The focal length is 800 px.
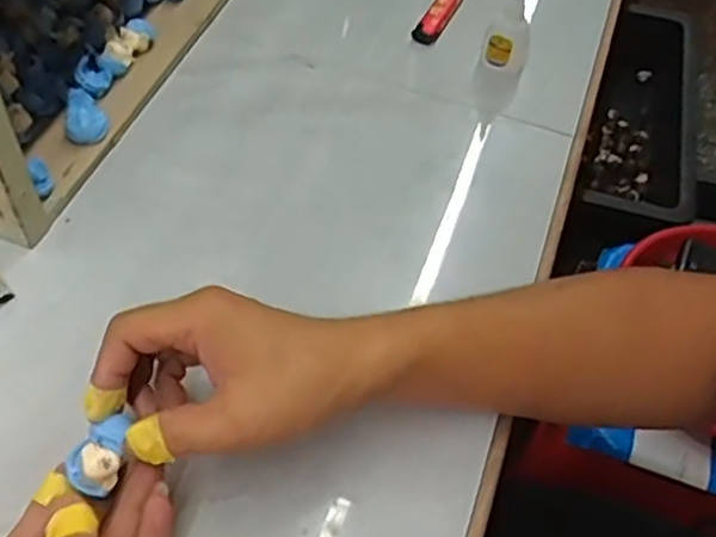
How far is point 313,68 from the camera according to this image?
62.6cm

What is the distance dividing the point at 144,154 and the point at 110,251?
3.39 inches

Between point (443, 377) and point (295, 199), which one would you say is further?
point (295, 199)

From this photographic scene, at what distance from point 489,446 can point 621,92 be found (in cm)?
91.8

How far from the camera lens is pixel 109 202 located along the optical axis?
545 millimetres

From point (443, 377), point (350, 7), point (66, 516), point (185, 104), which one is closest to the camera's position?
point (66, 516)

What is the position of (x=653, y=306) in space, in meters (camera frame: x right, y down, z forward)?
(0.165, 0.020, 0.454)

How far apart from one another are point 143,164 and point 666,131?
868mm

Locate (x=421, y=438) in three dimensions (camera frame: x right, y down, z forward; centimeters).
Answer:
(3.6, 9.6, 47.0)

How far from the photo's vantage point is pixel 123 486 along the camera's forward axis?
401mm

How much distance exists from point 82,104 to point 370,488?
32.9 centimetres

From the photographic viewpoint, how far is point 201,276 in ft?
1.709

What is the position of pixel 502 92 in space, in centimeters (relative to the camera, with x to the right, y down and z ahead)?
(11.6, -14.2, 63.3)

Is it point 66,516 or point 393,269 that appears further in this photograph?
point 393,269

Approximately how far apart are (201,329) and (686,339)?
261 millimetres

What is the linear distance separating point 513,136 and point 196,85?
0.808 feet

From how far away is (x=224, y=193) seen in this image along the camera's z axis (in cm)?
56.0

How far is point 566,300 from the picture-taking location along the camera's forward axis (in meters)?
0.458

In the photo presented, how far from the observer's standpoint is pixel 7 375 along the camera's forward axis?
0.464 meters

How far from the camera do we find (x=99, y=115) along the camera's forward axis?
1.809 ft

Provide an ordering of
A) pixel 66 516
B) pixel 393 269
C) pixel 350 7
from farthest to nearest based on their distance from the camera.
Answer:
pixel 350 7 > pixel 393 269 > pixel 66 516

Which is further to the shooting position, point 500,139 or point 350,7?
point 350,7

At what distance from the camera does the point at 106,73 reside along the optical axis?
1.901 feet
